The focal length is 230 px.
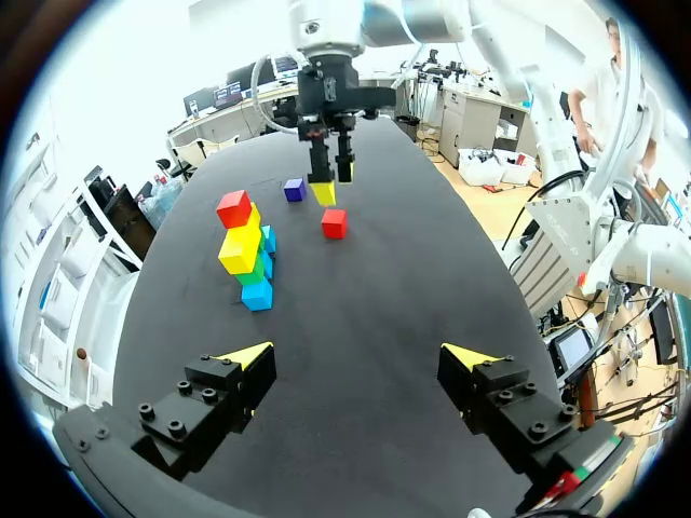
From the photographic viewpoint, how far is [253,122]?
241.3 centimetres

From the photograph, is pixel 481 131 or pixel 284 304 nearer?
pixel 284 304

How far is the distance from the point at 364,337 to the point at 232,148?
771 millimetres

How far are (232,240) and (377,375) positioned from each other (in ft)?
0.70

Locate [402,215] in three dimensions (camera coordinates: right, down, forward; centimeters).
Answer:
(7.5, -8.0, 36.3)

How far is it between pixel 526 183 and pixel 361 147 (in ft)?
7.20

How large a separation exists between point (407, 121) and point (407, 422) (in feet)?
8.62

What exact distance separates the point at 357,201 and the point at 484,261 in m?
0.23

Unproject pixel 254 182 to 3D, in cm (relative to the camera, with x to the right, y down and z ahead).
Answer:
(-23.5, -18.7, 46.4)

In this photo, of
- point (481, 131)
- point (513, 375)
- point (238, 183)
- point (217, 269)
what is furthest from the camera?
point (481, 131)

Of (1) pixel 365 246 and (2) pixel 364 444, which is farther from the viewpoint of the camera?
(1) pixel 365 246

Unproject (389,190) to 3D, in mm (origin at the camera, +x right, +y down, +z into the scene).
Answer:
(62, -138, 408)

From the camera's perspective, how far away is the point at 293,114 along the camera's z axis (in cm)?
192.1

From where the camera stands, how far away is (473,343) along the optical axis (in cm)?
22.9

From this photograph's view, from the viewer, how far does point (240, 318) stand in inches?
10.39

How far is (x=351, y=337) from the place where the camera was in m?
0.25

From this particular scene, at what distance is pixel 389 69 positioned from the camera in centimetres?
195.1

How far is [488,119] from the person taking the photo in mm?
1457

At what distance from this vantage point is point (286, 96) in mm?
1867

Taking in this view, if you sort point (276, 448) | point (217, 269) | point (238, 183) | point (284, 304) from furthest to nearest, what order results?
point (238, 183) > point (217, 269) > point (284, 304) > point (276, 448)

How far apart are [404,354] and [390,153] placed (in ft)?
1.51

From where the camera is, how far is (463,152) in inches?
65.96

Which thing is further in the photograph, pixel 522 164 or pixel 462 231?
pixel 522 164
